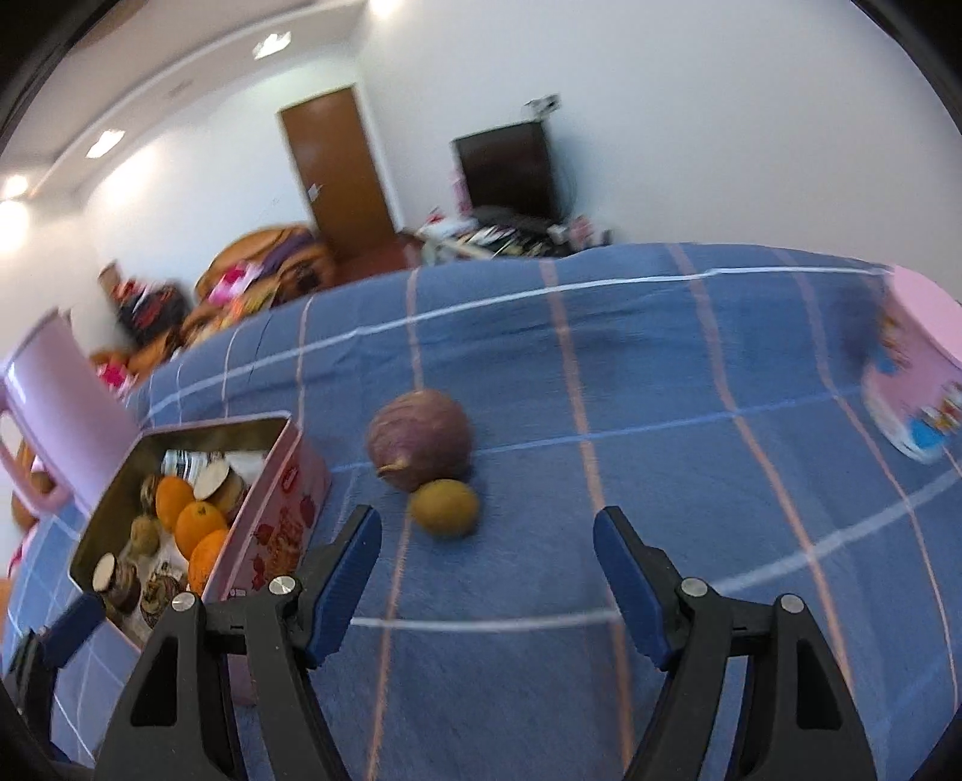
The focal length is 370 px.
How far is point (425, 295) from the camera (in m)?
0.226
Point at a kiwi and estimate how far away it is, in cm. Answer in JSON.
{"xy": [445, 508], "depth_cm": 14.9}
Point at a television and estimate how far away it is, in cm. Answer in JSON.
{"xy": [505, 164], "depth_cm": 131.8}
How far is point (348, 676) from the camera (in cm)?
11.4
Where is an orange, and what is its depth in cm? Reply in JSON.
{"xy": [198, 519], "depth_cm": 14.9}
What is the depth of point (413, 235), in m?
3.532
